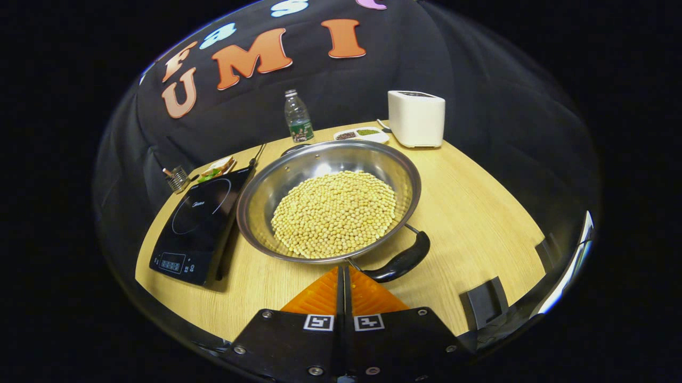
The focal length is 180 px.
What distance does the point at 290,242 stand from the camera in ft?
0.689

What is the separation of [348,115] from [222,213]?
25.90 inches

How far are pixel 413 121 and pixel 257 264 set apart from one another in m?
0.439

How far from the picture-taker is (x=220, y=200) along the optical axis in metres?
0.268

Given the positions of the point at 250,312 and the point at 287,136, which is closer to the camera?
the point at 250,312

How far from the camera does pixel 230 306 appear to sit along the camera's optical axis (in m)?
0.141

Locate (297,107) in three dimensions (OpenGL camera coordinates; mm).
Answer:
(-108, 246, -355)

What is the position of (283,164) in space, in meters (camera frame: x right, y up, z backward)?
(-0.105, 0.064, -0.292)

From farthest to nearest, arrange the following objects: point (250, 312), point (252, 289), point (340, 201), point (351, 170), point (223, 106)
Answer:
point (223, 106) → point (351, 170) → point (340, 201) → point (252, 289) → point (250, 312)

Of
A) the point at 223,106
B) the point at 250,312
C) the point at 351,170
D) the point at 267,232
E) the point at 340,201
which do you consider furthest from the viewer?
the point at 223,106

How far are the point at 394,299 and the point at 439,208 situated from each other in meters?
0.195

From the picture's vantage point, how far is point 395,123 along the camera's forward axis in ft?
1.379

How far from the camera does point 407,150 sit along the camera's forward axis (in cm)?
39.3

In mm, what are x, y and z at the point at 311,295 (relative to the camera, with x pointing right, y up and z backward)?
(-20, -77, -95)

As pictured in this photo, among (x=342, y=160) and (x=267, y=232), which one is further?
(x=342, y=160)

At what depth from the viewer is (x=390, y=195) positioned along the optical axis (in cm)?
24.5

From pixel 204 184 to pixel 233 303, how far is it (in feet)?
1.141

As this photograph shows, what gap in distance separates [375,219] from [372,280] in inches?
4.54

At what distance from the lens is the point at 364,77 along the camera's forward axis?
55.4 cm

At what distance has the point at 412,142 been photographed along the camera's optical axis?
37.2cm

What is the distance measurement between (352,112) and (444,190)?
0.587 metres

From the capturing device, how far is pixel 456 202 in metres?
0.232
